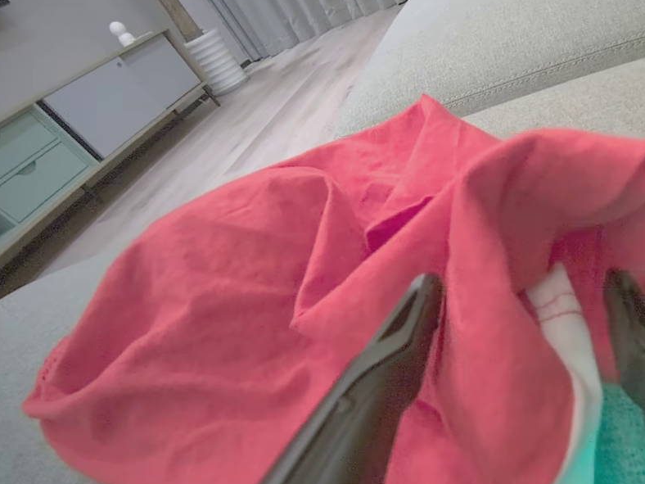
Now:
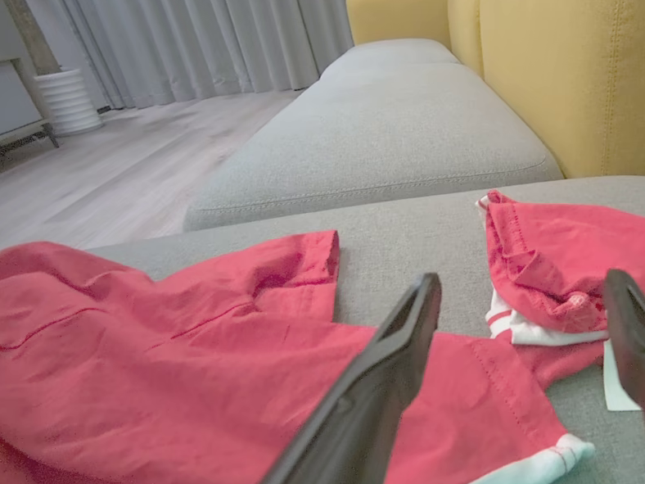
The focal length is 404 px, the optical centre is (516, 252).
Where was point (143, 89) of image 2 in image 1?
[271, 36]
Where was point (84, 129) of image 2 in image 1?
[235, 85]
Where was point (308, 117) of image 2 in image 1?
[428, 11]
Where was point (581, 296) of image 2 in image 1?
out of view
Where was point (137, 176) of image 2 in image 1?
[286, 119]
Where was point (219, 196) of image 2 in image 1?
[361, 116]
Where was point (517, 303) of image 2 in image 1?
out of view
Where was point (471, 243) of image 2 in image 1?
out of view
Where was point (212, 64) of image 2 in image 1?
out of view
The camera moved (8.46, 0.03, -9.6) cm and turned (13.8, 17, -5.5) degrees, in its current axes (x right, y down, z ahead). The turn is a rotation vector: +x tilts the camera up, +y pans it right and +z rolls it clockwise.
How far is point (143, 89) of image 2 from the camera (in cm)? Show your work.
Match in image 1: (271, 36)
Lens distortion: too large to triangulate
Estimated depth ≈ 290.6 cm
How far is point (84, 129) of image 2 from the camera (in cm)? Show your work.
Match in image 1: (235, 85)
Lens distortion: too large to triangulate
Estimated depth ≈ 235.6 cm
